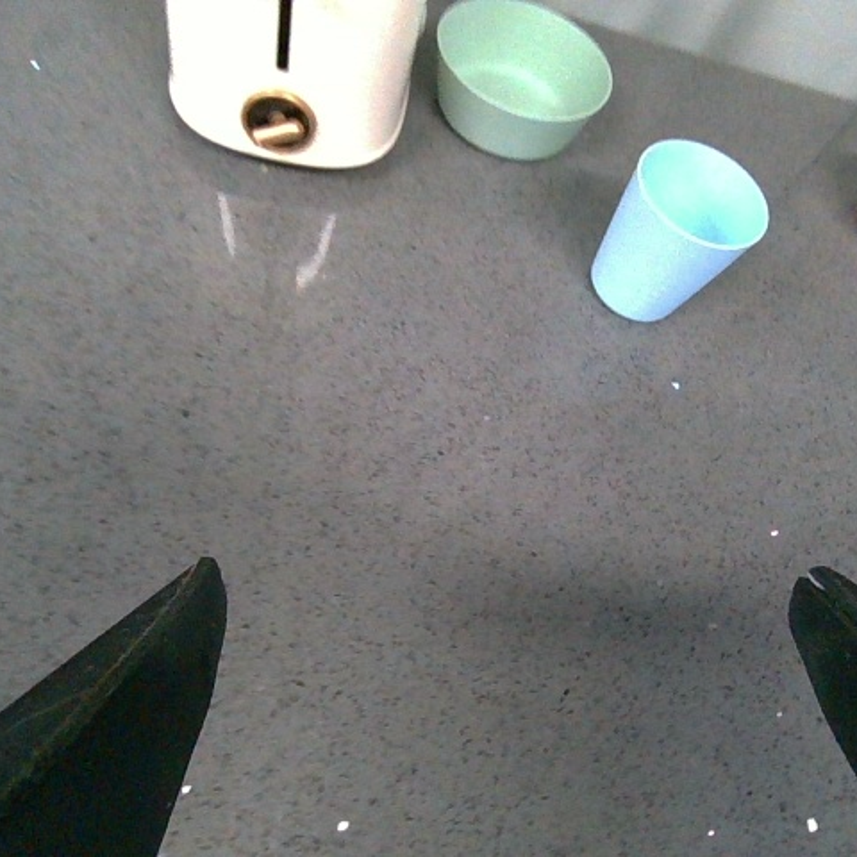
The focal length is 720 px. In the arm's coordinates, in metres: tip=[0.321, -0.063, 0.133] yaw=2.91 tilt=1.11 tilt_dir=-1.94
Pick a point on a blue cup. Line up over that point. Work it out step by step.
Blue cup: at (691, 213)
Where the gripper would land: (302, 777)
Error right in the image ≈ 0.183 m
Error up in the image ≈ 0.303 m
Image right, in the arm's axes = (cos(yaw), sin(yaw)) = (cos(2.91), sin(2.91)) = (-0.973, 0.230)
Image up, in the arm's axes = (-sin(yaw), cos(yaw)) = (-0.230, -0.973)
Move = error right · image right + error up · image up = 0.183 · (-0.973, 0.230) + 0.303 · (-0.230, -0.973) = (-0.248, -0.253) m
Goal = tip + move = (0.321, -0.063) + (-0.248, -0.253) = (0.073, -0.316) m
Length of the move = √((-0.248)² + (-0.253)²) = 0.354 m
Lined up before the move (within 0.02 m)? 0.354 ≥ 0.02, so no
